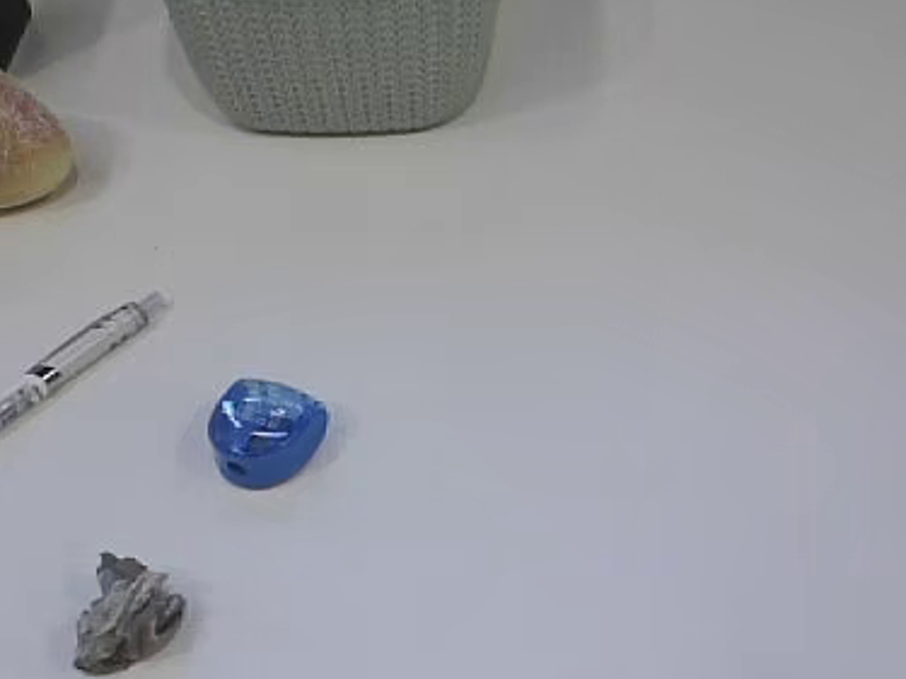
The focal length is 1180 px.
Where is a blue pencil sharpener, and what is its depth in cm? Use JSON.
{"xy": [264, 426], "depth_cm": 41.4}
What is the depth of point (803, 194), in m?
0.50
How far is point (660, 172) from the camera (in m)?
0.52
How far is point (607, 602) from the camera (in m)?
0.38
